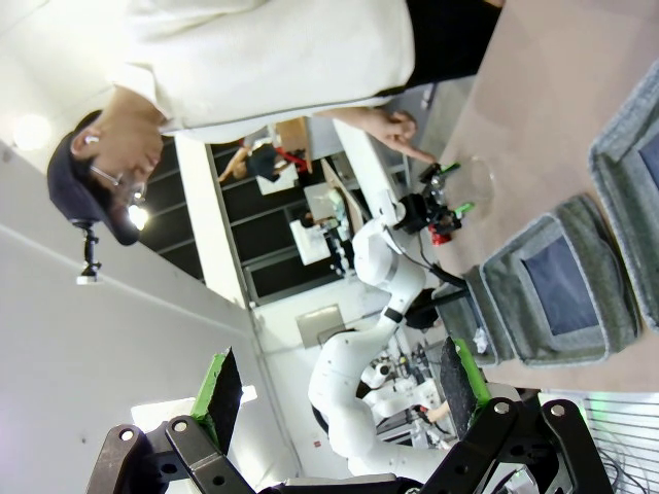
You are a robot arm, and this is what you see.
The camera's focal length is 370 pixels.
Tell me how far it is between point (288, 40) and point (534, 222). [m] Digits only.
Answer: 0.46
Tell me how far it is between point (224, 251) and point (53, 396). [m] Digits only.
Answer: 3.84
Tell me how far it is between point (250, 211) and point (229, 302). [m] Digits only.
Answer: 1.43
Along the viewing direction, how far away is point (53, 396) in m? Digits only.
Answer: 1.42
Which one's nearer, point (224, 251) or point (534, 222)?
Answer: point (534, 222)
